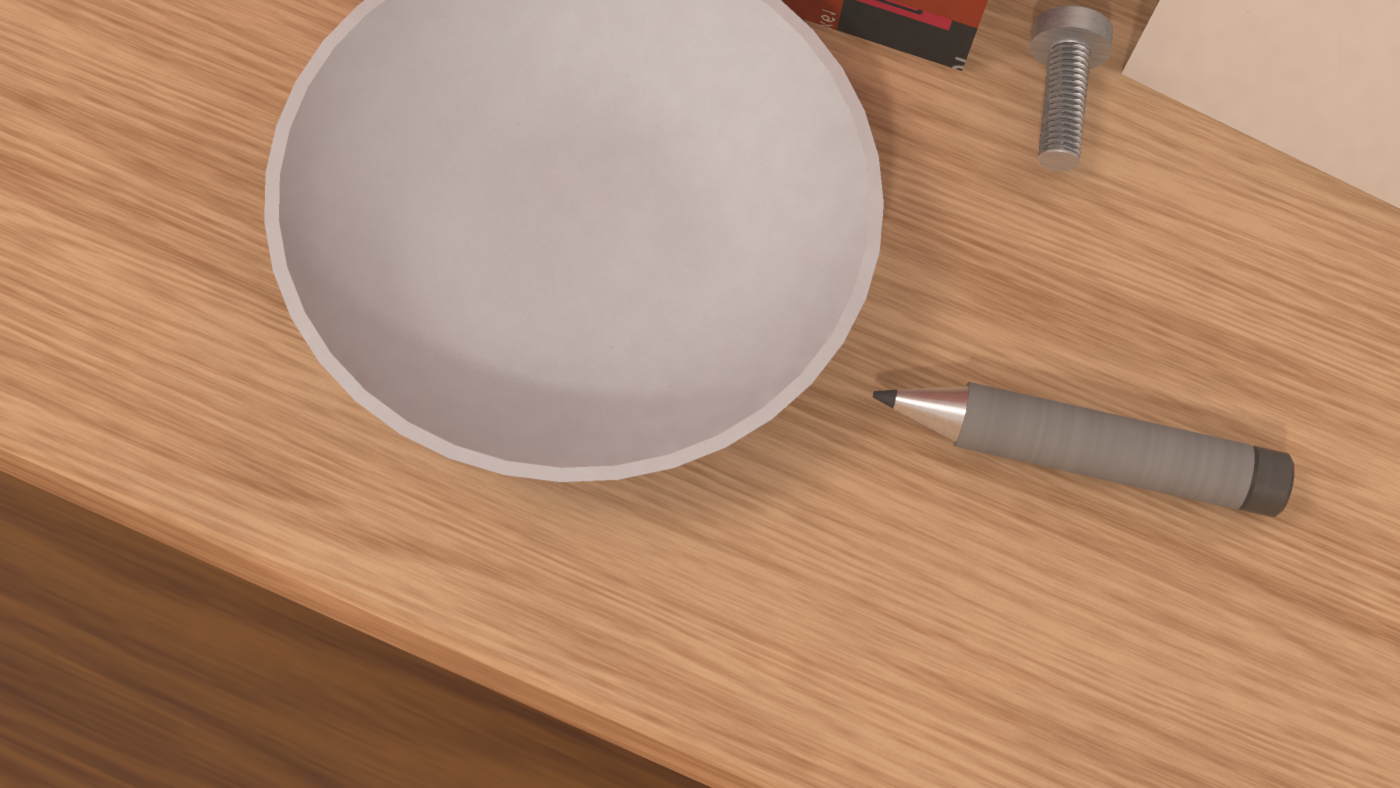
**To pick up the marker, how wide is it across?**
14 millimetres

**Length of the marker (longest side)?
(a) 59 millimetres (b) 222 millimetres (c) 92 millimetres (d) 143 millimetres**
(c)

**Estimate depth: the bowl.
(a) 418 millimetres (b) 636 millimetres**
(a)

